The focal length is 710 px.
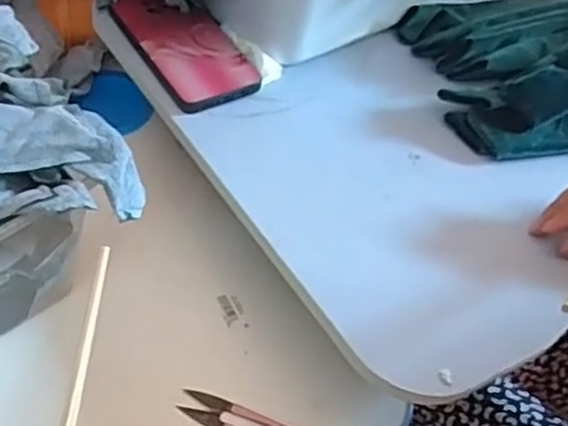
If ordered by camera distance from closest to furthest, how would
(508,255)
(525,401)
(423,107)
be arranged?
(508,255)
(423,107)
(525,401)

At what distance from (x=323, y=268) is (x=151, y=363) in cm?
14.0

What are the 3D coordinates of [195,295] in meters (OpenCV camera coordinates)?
(-0.071, 0.065, 0.549)

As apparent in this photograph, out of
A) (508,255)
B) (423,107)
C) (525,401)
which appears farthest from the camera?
(525,401)

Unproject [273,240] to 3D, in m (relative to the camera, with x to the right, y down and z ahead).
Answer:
(-0.010, 0.020, 0.515)

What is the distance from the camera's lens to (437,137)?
2.035 feet

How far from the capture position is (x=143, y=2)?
0.65m

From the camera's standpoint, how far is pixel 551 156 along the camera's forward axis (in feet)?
2.06

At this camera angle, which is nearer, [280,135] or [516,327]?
[516,327]

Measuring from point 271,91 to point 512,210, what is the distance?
0.21 m

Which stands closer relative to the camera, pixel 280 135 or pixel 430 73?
pixel 280 135

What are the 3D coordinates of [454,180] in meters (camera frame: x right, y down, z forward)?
(0.129, -0.025, 0.588)

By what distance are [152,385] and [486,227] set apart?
0.28 metres

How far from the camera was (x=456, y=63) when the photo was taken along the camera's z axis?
667mm

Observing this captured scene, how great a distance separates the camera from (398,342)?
1.550ft

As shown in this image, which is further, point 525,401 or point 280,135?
point 525,401

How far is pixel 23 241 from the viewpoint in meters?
0.46

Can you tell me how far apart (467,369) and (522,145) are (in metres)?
0.23

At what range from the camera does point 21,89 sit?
0.42 metres

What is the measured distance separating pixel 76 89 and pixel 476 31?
37.0 centimetres

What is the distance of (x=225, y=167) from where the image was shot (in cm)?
55.5

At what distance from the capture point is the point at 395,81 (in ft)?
2.22

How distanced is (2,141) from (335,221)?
0.826 feet
